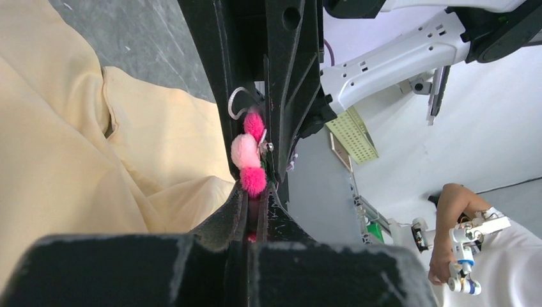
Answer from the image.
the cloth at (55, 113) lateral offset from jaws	6.6 in to the left
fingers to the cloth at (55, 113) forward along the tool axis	3.3 in
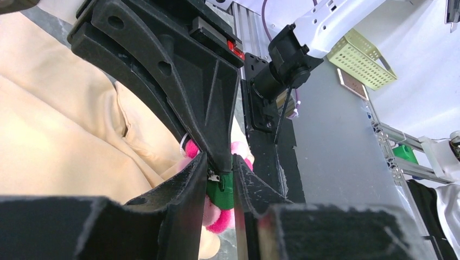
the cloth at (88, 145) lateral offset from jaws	6.1 in to the left
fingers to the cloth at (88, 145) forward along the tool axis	2.8 in
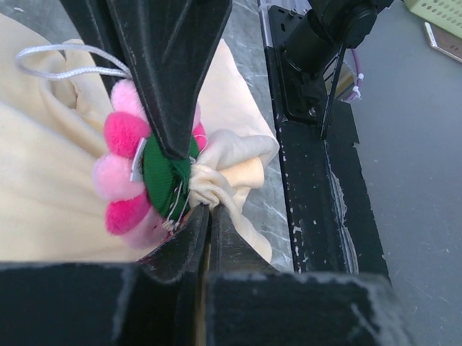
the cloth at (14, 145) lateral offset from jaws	6.2 in to the left
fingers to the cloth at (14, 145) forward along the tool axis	3.3 in
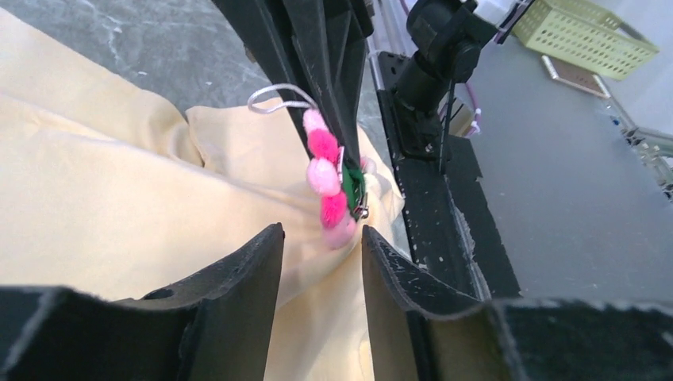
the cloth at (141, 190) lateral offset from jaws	6.1 in to the left
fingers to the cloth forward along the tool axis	3.8 in
